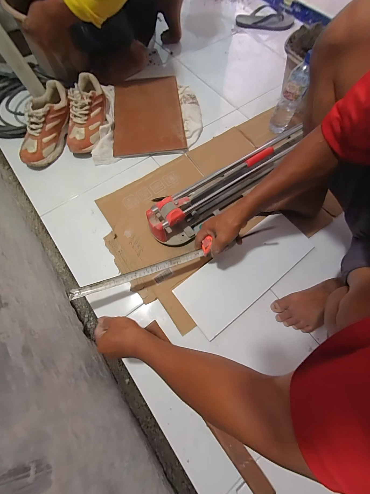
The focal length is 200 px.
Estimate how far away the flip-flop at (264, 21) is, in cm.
100.8
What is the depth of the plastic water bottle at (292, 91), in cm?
66.4
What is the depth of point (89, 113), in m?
0.64
